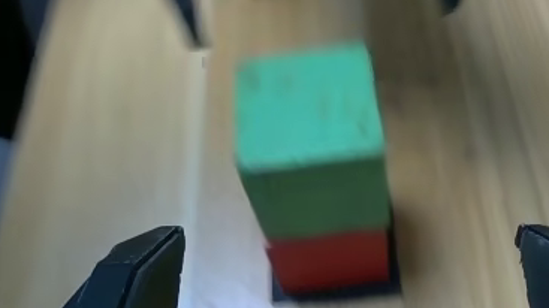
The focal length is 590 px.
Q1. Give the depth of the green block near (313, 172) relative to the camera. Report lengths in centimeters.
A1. About 16.3cm from the camera.

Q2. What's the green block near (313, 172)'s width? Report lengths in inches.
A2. Looks like 1.6in.

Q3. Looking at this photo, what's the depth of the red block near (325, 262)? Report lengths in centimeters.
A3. It's 20.2cm away.

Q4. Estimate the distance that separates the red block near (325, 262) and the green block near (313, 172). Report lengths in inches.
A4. Straight line: 1.9in.

